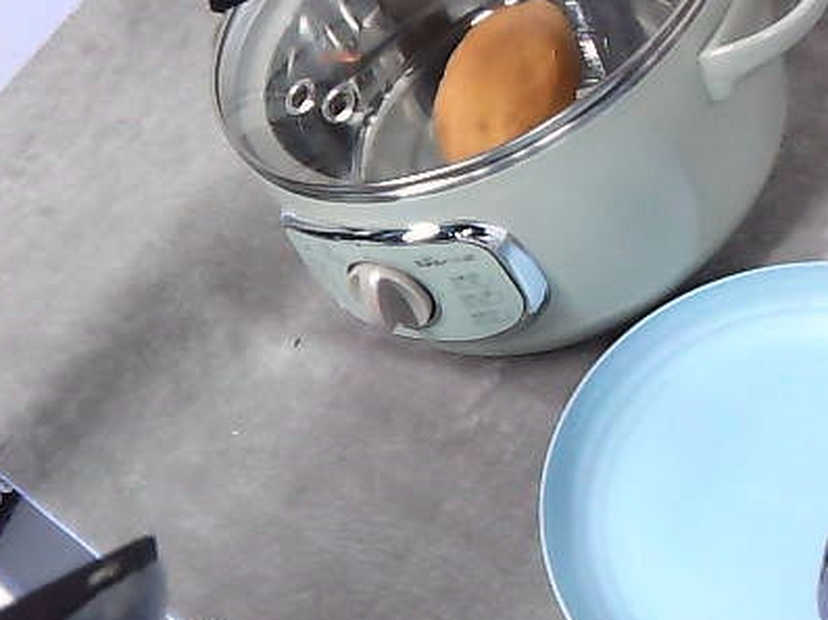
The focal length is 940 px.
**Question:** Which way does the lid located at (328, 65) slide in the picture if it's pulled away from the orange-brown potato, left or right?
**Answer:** left

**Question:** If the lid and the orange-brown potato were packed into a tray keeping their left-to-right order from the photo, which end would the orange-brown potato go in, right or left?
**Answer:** right

